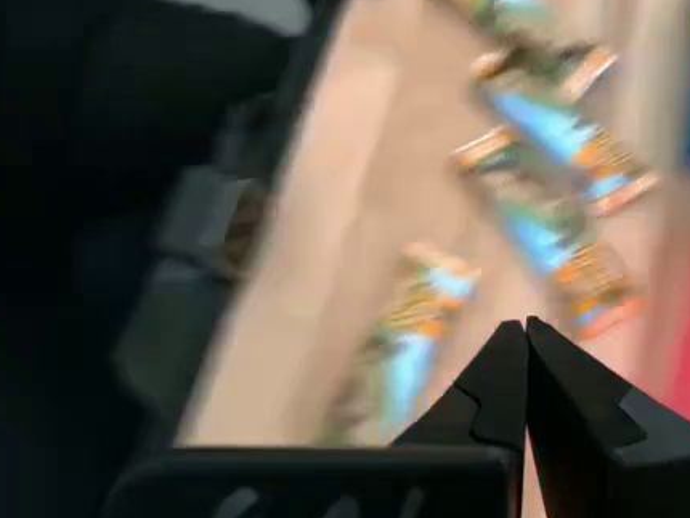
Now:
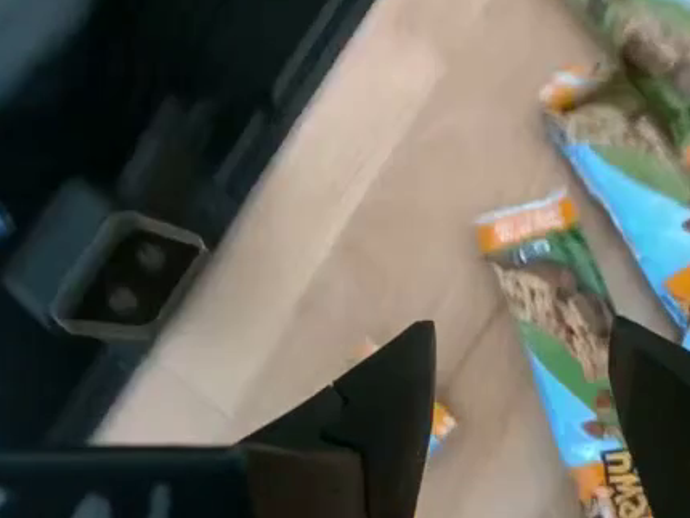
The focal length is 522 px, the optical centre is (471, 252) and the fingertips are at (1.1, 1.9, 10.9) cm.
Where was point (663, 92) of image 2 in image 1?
[539, 59]
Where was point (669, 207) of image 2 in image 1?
[563, 119]
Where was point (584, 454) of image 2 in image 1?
[558, 262]
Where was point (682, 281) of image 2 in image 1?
[581, 156]
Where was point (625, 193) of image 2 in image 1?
[537, 117]
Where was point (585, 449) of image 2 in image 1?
[557, 259]
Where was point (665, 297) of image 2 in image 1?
[574, 167]
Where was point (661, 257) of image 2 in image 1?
[566, 147]
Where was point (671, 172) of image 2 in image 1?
[559, 100]
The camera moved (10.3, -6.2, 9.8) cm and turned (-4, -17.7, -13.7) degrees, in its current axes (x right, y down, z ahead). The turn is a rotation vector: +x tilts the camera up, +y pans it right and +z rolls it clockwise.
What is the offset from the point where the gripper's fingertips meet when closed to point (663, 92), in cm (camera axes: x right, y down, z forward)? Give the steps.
Match in image 1: (539, 59)
Lens distortion: small
With the camera's turn undone = (539, 59) rotated by (4, 17.7, 13.7) degrees = (777, 38)
Shift in x = 777 − 663 = 114 px
Pixels from centre = 777 − 471 = 306 px
Depth = (focal length × move right − pixels from centre × move ahead) ÷ shift = (522 × 10.3 − 306 × 9.8) ÷ 114 = (5376.6 − 2998.8) ÷ 114 = 2377.8 ÷ 114 = 20.9 cm
Right of the camera = (x − centre x) × depth ÷ focal length = (663 − 471) × 20.9 ÷ 522 = 7.7 cm
Down from the camera = (y − centre y) × depth ÷ focal length = (92 − 252) × 20.9 ÷ 522 = -6.4 cm
Offset = (right, down, depth) − fingertips = (7.7, -6.4, 20.9) − (1.1, 1.9, 10.9) = (6.6, -8.3, 10.0) cm
Would closing now pinch that exact spot? no
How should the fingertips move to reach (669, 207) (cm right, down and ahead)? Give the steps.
Match in image 1: (563, 119)
Lens distortion: small
With the camera's turn undone = (563, 119) rotated by (4, 17.7, 13.7) degrees = (787, 111)
Shift in x = 787 − 669 = 118 px
Pixels from centre = 787 − 471 = 316 px
Depth = (focal length × move right − pixels from centre × move ahead) ÷ shift = (522 × 10.3 − 316 × 9.8) ÷ 118 = (5376.6 − 3096.8) ÷ 118 = 2279.8 ÷ 118 = 19.3 cm
Right of the camera = (x − centre x) × depth ÷ focal length = (669 − 471) × 19.3 ÷ 522 = 7.3 cm
Down from the camera = (y − centre y) × depth ÷ focal length = (207 − 252) × 19.3 ÷ 522 = -1.7 cm
Offset = (right, down, depth) − fingertips = (7.3, -1.7, 19.3) − (1.1, 1.9, 10.9) = (6.2, -3.6, 8.4) cm
Would closing now pinch that exact spot? no
